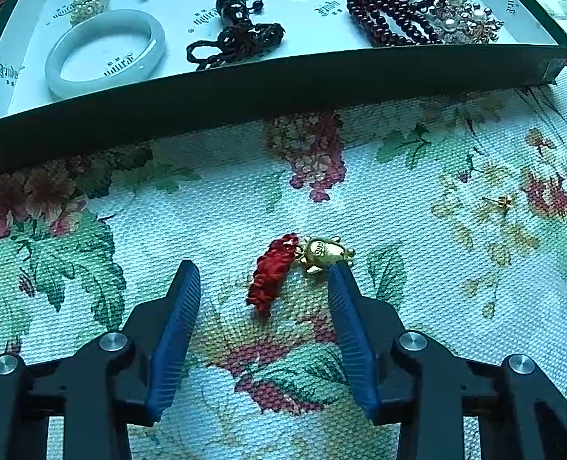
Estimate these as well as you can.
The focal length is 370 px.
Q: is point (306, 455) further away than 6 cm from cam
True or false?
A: true
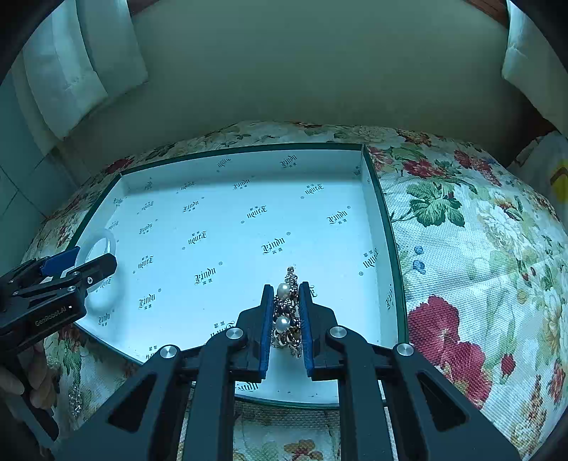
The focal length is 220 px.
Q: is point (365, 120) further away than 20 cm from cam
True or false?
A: true
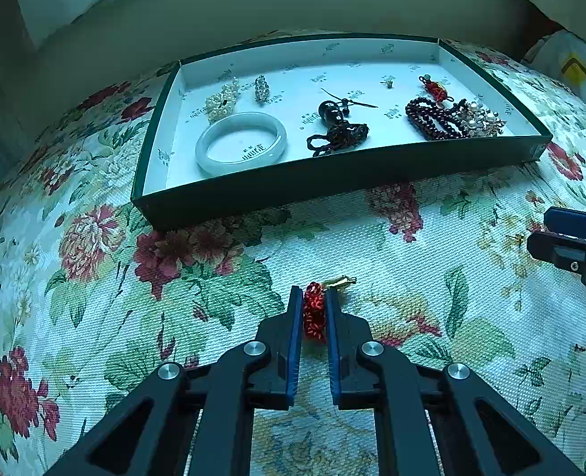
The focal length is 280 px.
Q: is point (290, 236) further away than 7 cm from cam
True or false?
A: true
